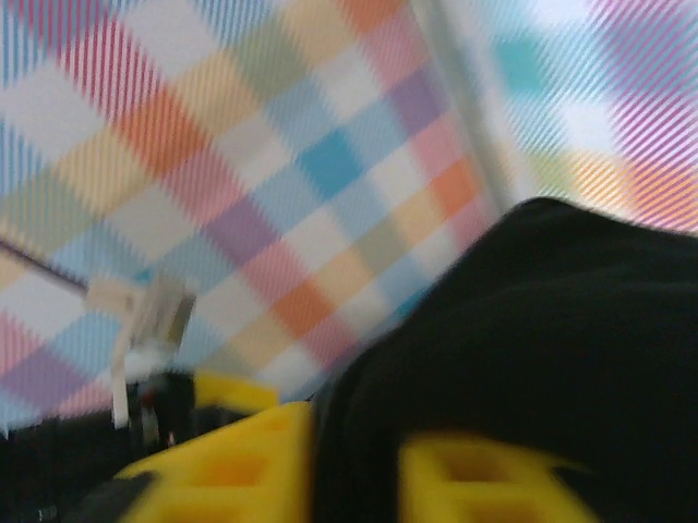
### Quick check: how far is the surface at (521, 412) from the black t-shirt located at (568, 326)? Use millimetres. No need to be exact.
15

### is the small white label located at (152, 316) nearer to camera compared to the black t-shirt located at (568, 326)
No

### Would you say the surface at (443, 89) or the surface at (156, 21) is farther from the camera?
surface at (443, 89)

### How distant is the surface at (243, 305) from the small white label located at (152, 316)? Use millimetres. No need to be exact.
478

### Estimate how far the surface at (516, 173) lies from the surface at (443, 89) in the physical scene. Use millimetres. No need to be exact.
194

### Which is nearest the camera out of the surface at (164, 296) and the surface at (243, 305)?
surface at (164, 296)

